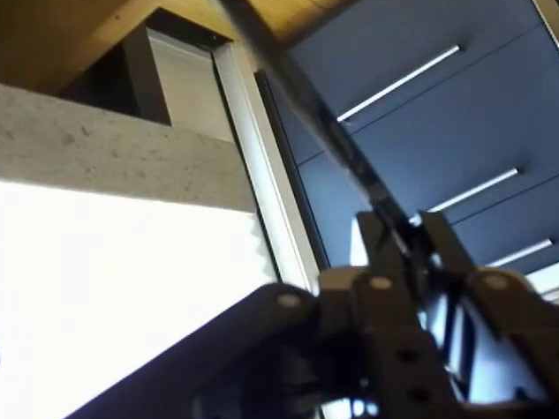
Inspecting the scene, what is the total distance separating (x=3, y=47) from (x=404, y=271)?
8.89 inches

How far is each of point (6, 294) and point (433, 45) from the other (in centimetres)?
88.8

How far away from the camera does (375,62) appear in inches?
42.68

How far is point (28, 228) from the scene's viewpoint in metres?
0.222

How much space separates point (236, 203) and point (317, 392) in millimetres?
143

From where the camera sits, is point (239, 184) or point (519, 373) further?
point (239, 184)

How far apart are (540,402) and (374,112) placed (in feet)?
3.322

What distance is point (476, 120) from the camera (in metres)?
1.000

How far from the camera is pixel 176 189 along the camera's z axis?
23.7 centimetres

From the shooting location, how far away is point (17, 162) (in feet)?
0.622

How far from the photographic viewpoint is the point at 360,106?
1.086 meters

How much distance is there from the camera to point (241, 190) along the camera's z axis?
0.269 m

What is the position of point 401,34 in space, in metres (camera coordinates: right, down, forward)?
(0.202, -0.290, 1.059)

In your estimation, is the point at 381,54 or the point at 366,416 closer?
the point at 366,416

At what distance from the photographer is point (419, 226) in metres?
0.154

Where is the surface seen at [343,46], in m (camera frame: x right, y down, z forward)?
(0.112, -0.288, 1.124)

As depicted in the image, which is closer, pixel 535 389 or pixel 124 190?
pixel 535 389
